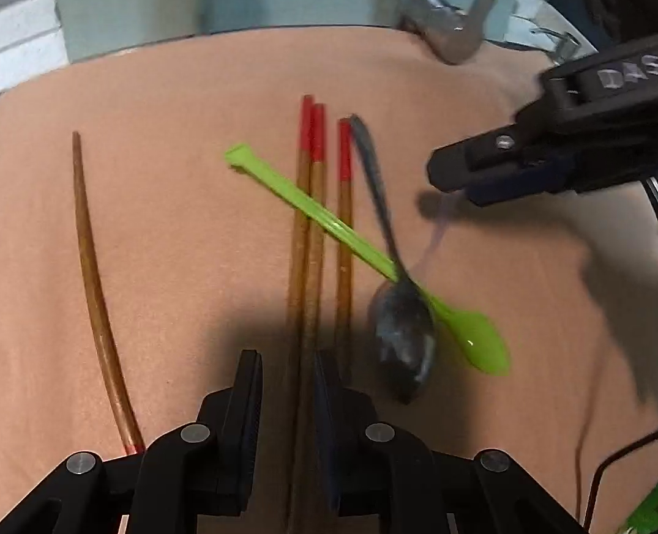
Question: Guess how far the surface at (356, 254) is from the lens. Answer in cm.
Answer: Its depth is about 18.5 cm.

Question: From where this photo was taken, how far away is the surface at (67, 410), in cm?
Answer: Close to 13.2 cm.

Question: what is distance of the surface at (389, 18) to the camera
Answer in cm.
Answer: Approximately 31.4 cm.

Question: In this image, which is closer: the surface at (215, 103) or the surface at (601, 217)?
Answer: The surface at (215, 103) is in front.

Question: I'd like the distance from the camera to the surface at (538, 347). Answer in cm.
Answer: Its depth is about 18.7 cm.

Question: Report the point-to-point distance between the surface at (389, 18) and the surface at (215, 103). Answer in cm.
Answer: ~22.7 cm

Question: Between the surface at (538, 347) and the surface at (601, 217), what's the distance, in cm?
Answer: They're about 14.1 cm apart.

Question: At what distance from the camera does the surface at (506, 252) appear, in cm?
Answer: The depth is 20.6 cm.

